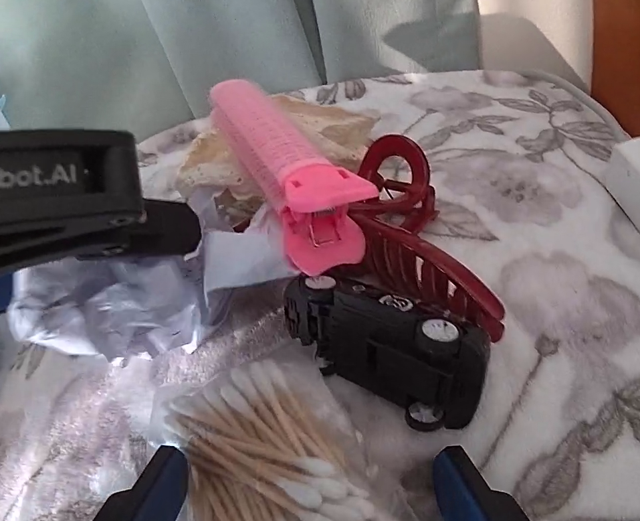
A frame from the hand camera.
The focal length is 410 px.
Give the depth of the spot at (x=462, y=474) relative to the camera.
1: 0.02 m 2: 0.09 m 3: 0.03 m 4: 0.05 m
-> 2
Give the depth of the spot at (x=578, y=41) relative to the camera.
1: 0.43 m 2: 0.09 m 3: 0.16 m 4: 0.26 m
-> 4
Give the depth of the spot at (x=366, y=404) relative to the camera.
1: 0.08 m 2: 0.13 m
-> 2
Give the depth of the spot at (x=214, y=356) relative to the camera.
1: 0.30 m 2: 0.16 m
-> 2
Give the depth of the spot at (x=306, y=501) relative to the camera.
1: 0.23 m 2: 0.38 m 3: 0.09 m 4: 0.14 m
-> 3
Give the depth of the spot at (x=443, y=215) relative to the camera.
1: 0.19 m 2: 0.09 m
-> 1
Estimate depth: the spot at (x=542, y=487).
1: 0.02 m 2: 0.09 m 3: 0.05 m
-> 2
